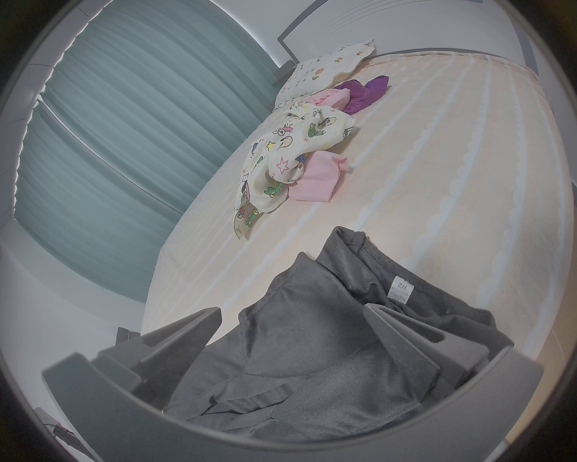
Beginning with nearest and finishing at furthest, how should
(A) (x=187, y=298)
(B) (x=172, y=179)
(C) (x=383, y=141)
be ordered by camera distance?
(C) (x=383, y=141) < (A) (x=187, y=298) < (B) (x=172, y=179)

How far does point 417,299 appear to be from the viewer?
0.101 m

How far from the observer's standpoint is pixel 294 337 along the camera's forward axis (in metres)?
0.139

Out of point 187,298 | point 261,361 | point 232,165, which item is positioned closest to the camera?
point 261,361

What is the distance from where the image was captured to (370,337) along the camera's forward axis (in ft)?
0.342

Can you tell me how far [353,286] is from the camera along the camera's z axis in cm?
13.4

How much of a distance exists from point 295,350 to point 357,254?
4.53 inches

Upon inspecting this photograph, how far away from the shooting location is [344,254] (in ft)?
0.500

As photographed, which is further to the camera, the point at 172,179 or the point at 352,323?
the point at 172,179

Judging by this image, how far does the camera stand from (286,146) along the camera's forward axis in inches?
9.22

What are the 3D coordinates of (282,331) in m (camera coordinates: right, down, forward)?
(-0.007, 0.112, 0.157)

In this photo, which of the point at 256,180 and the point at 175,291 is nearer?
the point at 256,180

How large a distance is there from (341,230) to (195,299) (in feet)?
1.229

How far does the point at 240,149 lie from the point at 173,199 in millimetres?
925

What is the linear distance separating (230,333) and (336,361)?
0.170m

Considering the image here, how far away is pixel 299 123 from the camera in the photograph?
10.76 inches

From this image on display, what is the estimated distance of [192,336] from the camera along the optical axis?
59mm

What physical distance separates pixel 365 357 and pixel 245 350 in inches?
5.87

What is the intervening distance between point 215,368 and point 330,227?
0.934 feet

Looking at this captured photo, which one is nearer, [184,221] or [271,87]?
[184,221]

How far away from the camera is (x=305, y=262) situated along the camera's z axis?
19.4 cm

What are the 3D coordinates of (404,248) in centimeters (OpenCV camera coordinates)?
(11.8, 1.7, 13.5)

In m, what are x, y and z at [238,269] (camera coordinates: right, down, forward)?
(-0.095, 0.073, 0.283)
